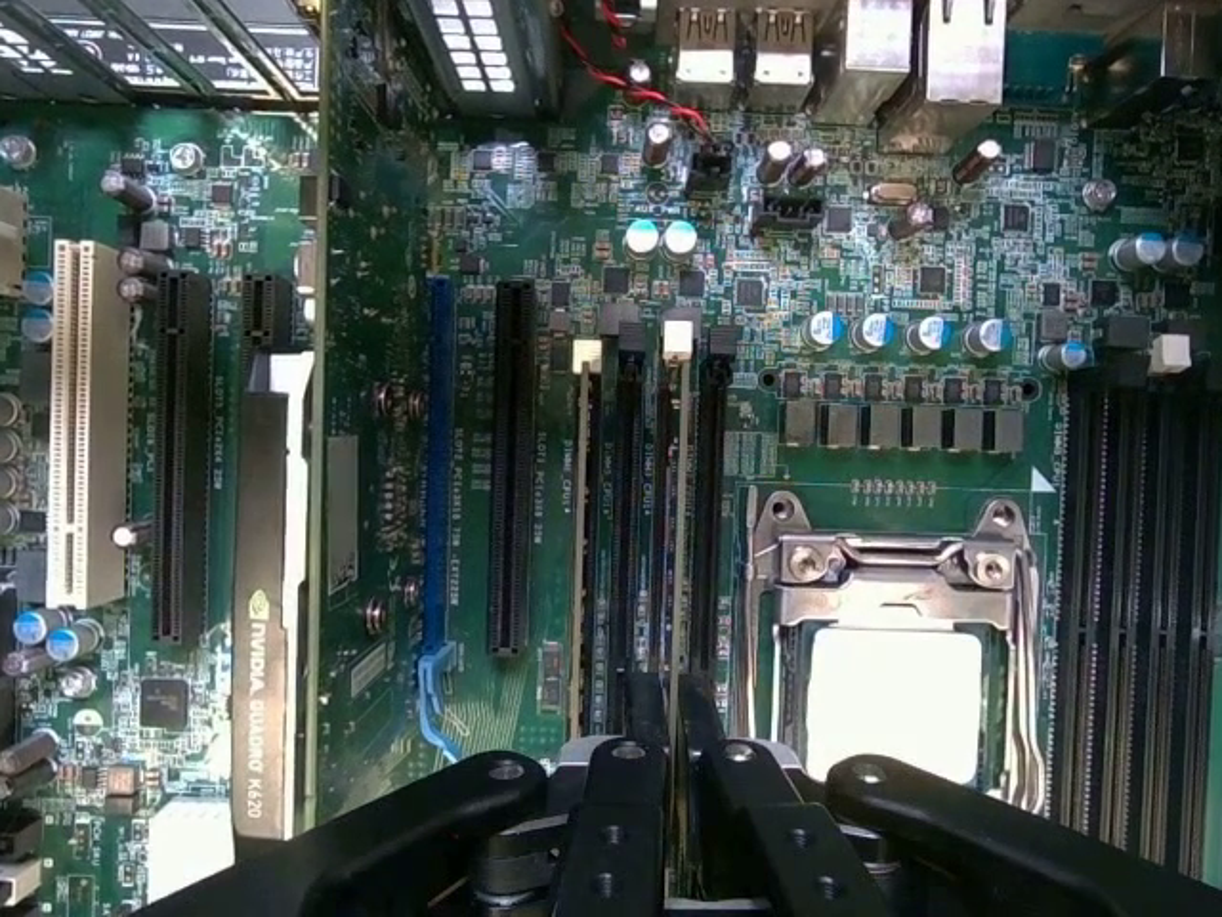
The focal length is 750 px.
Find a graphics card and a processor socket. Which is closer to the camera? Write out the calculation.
Graphics card: at (272, 633), depth ≈ 11.9 cm
Processor socket: at (894, 698), depth ≈ 18.3 cm
Depths: 11.9 < 18.3
Closer to the camera: graphics card
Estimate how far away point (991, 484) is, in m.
0.189
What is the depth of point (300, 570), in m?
0.119
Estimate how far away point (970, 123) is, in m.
0.168
